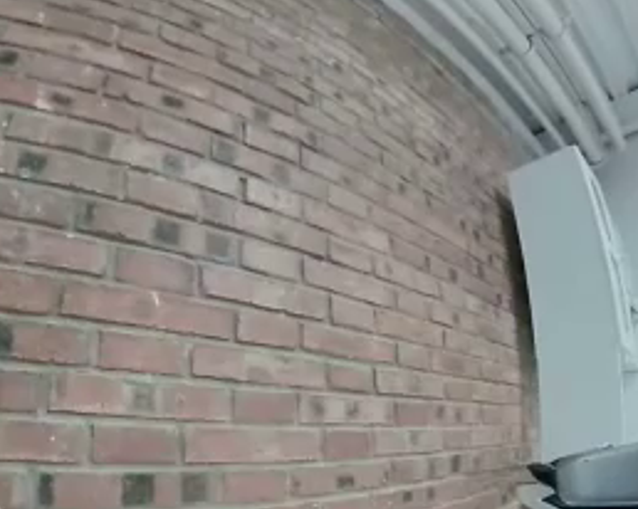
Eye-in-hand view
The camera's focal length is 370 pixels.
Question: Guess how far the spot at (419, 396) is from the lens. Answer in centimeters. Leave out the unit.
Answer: 78

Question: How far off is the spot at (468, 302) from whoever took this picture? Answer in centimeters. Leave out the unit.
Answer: 105

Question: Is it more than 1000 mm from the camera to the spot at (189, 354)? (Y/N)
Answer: N.

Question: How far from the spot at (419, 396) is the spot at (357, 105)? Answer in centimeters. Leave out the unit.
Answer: 74

